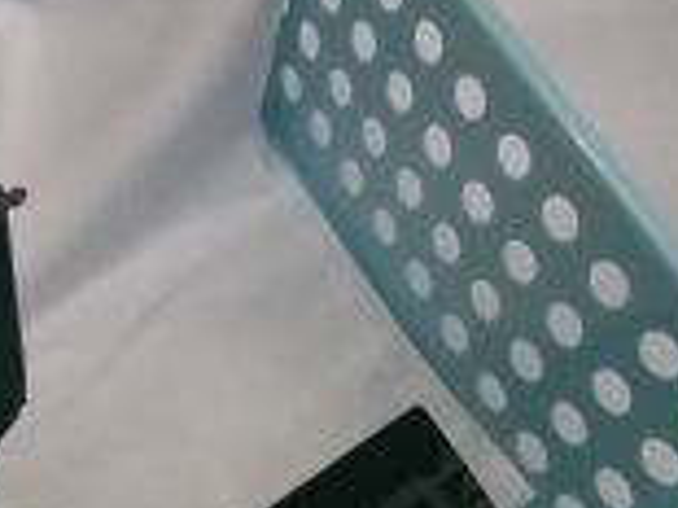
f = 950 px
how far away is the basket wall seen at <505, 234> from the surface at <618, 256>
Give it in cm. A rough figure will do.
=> I'd say 3 cm.
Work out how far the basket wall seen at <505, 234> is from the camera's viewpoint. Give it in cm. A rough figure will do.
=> Looks like 19 cm.
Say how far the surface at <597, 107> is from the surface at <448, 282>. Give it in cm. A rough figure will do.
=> Somewhere around 12 cm.
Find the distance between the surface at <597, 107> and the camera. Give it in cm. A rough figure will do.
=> Close to 30 cm.
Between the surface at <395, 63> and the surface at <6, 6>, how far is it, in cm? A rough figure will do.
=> The distance is about 9 cm.
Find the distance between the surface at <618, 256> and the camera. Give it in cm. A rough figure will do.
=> The surface at <618, 256> sits about 17 cm away.
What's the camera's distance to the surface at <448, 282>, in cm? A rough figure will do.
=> I'd estimate 21 cm.
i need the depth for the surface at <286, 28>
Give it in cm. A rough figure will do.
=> That's 23 cm.
